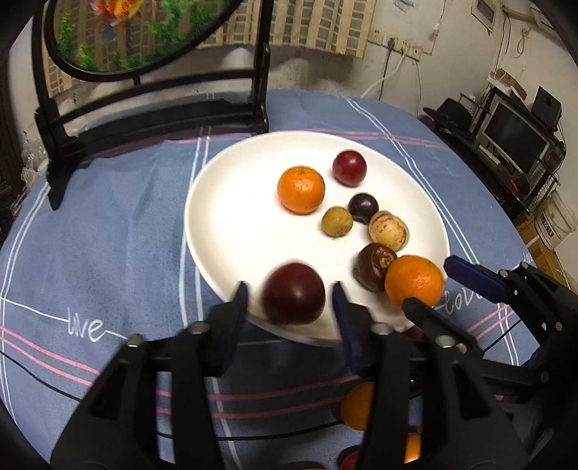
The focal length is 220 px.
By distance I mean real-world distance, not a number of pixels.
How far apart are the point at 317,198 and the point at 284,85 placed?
861mm

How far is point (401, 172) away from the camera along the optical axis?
24.7 cm

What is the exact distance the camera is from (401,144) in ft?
1.078

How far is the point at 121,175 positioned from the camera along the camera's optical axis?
0.226 meters

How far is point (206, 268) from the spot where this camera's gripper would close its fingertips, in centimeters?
5.6

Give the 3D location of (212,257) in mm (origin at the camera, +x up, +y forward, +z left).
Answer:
(-21, 157, 56)

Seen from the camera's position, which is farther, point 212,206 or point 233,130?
point 233,130

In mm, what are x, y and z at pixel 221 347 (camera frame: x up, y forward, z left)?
(-43, 70, 24)

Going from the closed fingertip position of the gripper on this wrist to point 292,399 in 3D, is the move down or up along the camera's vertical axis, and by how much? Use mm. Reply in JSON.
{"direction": "down", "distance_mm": 80}

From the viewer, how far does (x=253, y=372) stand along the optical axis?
127mm

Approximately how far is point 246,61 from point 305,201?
83.7 cm

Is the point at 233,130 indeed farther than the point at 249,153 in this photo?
Yes

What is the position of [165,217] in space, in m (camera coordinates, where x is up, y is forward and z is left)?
(0.012, 0.194, 0.120)

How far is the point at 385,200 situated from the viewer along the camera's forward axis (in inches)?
9.63

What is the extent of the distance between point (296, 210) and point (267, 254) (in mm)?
50

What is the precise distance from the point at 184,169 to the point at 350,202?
7.82 inches

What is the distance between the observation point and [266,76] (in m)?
0.245

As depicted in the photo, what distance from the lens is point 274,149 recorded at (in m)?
0.254

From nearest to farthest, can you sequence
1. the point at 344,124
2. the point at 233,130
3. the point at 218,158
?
1. the point at 218,158
2. the point at 233,130
3. the point at 344,124

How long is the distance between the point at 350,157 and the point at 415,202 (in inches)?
3.67

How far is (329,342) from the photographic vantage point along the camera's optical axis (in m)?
0.118

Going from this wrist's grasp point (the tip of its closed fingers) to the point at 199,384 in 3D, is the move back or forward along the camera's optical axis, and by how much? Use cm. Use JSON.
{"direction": "back", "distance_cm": 8.1}

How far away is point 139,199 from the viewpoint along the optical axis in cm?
20.1

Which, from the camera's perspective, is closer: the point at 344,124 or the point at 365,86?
the point at 344,124

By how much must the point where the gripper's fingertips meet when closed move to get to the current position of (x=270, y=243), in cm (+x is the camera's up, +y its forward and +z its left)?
(2.2, 6.1, 1.6)

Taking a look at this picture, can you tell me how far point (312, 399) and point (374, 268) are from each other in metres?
0.107

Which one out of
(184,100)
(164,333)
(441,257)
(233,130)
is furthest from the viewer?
(184,100)
